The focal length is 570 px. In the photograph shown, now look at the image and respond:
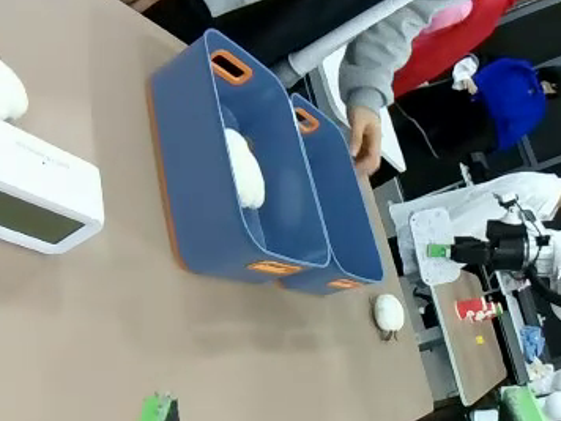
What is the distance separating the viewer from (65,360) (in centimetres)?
41.6

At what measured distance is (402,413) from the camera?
0.983 metres

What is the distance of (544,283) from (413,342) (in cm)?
36.1

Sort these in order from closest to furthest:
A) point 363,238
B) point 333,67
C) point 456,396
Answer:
point 363,238 < point 333,67 < point 456,396

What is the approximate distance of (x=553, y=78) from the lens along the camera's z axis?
10.972 ft

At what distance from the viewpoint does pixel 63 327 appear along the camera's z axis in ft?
1.402

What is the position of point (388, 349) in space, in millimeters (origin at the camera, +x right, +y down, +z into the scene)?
(201, 260, 1039)

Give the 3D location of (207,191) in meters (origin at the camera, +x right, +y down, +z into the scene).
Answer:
(-0.074, -0.019, 0.571)

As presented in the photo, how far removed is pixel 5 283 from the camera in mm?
393

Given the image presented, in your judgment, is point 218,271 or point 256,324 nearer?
point 218,271

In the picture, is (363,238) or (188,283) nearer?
(188,283)

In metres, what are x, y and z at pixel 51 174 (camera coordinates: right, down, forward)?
(-0.160, -0.027, 0.378)

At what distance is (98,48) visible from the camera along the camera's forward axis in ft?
1.951

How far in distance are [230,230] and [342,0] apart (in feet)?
1.660

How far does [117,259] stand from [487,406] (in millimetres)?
1986

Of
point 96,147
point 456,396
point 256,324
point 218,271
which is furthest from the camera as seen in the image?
point 456,396

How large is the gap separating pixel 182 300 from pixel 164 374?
8.9cm

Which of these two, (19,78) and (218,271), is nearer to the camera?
(19,78)

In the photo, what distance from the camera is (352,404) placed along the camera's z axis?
2.684 ft

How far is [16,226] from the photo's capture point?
388 mm

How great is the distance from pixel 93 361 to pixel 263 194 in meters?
0.387

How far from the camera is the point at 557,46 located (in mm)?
3843

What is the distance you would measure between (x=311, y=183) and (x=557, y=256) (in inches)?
18.43
